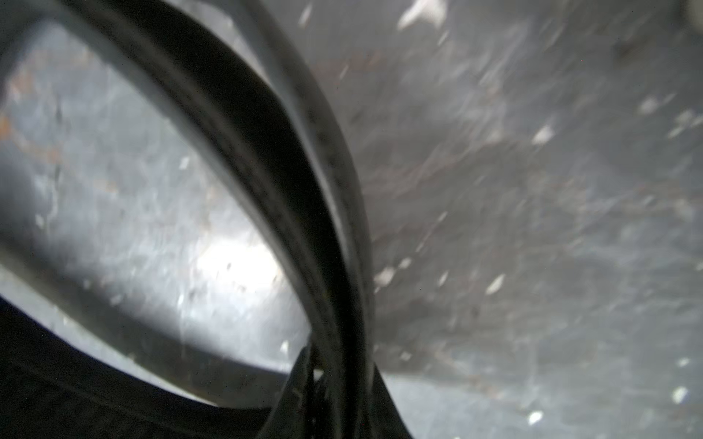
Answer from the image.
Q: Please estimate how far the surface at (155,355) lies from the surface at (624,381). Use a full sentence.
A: The actual distance between the surface at (155,355) and the surface at (624,381) is close to 182 millimeters.
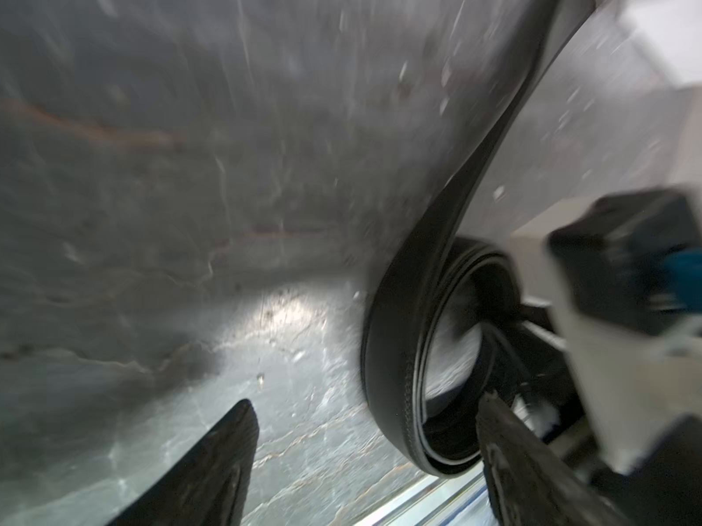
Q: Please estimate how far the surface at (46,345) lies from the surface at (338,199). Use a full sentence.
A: The actual distance between the surface at (46,345) and the surface at (338,199) is close to 95 millimeters.
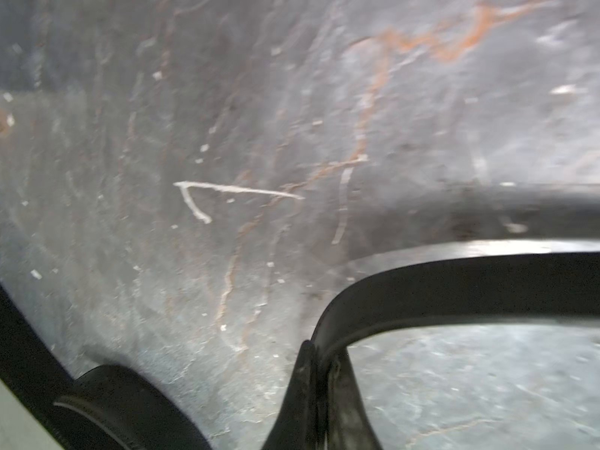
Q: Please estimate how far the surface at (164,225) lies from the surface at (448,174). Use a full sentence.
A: The actual distance between the surface at (164,225) and the surface at (448,174) is close to 145 millimeters.
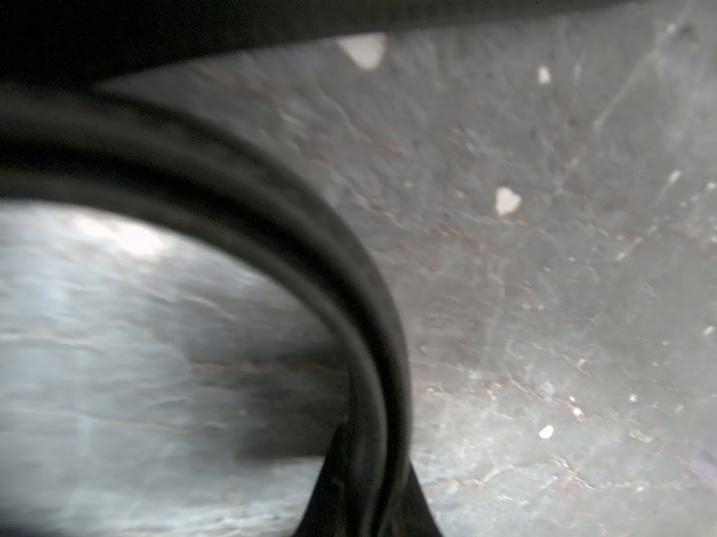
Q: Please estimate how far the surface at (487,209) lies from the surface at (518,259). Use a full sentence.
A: The actual distance between the surface at (487,209) and the surface at (518,259) is close to 20 millimeters.
